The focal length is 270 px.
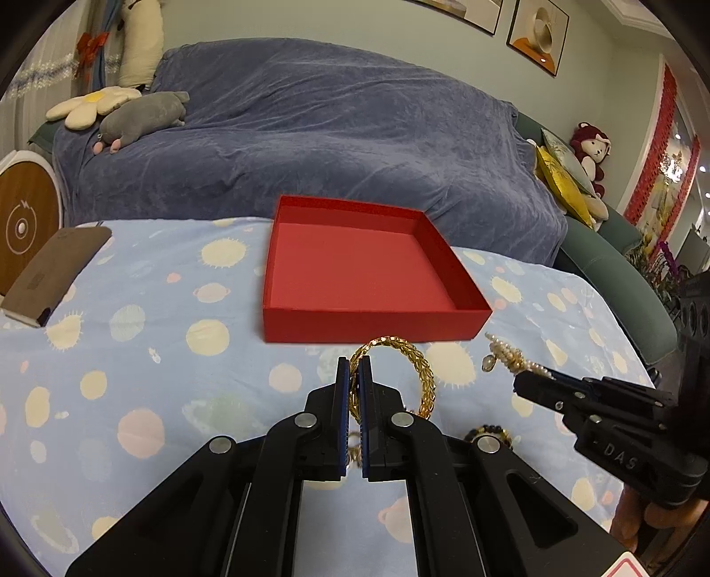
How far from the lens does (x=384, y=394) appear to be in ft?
0.317

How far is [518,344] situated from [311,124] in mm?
1068

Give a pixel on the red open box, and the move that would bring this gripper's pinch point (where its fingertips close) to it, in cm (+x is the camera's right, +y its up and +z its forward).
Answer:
(355, 266), offset (-0.2, 7.8, 24.0)

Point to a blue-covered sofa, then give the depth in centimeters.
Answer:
[310, 147], 78.0 centimeters

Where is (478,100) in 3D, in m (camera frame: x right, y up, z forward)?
(0.689, 1.121, 1.149)

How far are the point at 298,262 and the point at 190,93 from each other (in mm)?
1294

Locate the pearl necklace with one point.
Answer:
(510, 360)

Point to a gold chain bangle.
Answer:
(417, 368)

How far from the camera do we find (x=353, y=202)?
16.26 inches

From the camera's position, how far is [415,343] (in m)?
0.293

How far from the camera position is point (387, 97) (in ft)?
3.255

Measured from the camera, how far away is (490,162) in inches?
43.41

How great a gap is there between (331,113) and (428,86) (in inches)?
22.48

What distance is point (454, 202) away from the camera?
864 millimetres

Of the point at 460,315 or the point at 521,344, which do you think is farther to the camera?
the point at 521,344

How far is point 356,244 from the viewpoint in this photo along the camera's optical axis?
0.411 m

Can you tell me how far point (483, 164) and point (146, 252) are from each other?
130.4 centimetres

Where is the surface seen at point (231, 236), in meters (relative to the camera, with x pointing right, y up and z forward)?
(-0.179, 0.088, 0.359)

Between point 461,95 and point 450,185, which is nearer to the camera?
point 450,185

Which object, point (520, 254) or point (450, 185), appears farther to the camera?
point (520, 254)

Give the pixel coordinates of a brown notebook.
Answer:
(48, 275)

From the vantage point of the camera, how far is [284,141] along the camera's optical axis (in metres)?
0.801
